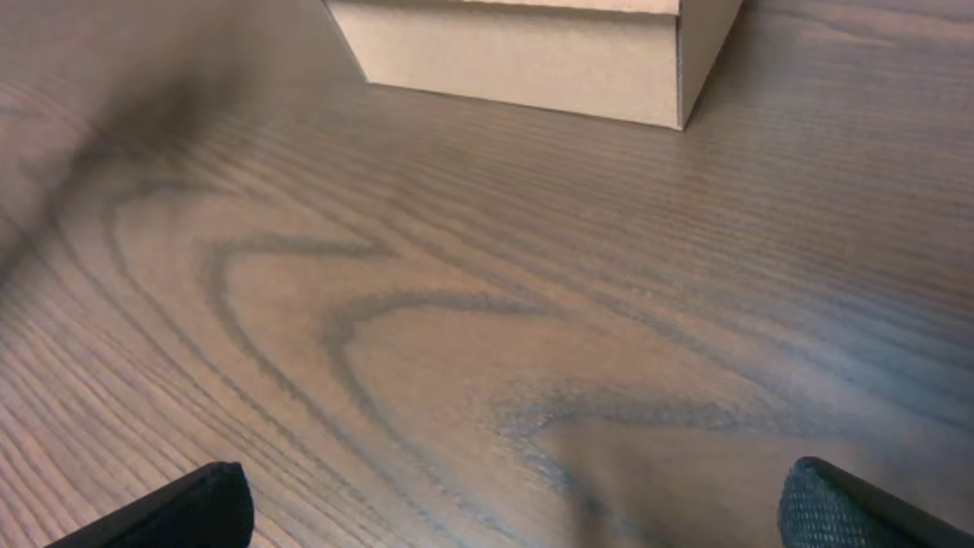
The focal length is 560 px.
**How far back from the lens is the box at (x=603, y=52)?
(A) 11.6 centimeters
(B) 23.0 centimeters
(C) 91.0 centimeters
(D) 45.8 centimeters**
(B) 23.0 centimeters

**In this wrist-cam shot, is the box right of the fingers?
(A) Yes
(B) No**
(A) Yes

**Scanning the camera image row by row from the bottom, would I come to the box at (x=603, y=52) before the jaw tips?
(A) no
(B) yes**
(A) no

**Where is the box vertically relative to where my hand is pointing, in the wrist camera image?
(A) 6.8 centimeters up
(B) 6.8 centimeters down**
(A) 6.8 centimeters up

